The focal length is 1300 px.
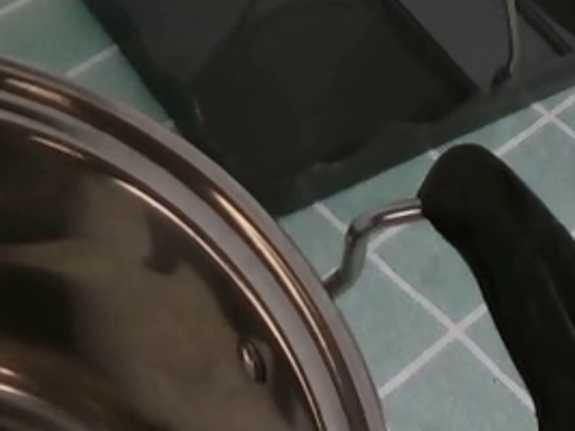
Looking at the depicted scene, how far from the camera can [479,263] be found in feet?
0.829

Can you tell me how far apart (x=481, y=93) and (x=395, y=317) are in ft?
0.306

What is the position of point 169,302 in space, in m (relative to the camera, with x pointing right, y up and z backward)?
(-0.028, -0.021, -0.310)

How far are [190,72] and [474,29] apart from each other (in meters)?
0.117

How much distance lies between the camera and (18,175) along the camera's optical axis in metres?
0.312

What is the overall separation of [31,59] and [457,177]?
0.861 ft

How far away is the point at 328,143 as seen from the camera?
18.44 inches

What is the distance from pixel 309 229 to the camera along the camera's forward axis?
1.461 ft

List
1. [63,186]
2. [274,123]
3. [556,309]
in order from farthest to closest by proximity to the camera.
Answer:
[274,123] → [63,186] → [556,309]

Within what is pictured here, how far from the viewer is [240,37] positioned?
50.0 cm

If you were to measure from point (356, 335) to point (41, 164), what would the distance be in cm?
14.8

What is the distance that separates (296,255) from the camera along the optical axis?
0.900 feet

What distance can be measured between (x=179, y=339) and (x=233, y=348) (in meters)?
0.023

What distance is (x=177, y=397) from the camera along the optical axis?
0.331 metres

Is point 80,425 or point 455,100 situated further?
point 455,100

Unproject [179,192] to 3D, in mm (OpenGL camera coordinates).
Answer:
(-24, 5, -288)

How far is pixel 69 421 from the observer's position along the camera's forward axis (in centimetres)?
36.3

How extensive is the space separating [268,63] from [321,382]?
0.247 metres

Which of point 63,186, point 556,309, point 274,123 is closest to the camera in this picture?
point 556,309

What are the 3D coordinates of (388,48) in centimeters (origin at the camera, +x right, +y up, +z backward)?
(4.0, 6.5, -50.4)

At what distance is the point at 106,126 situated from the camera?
0.294m

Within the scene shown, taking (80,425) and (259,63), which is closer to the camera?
(80,425)
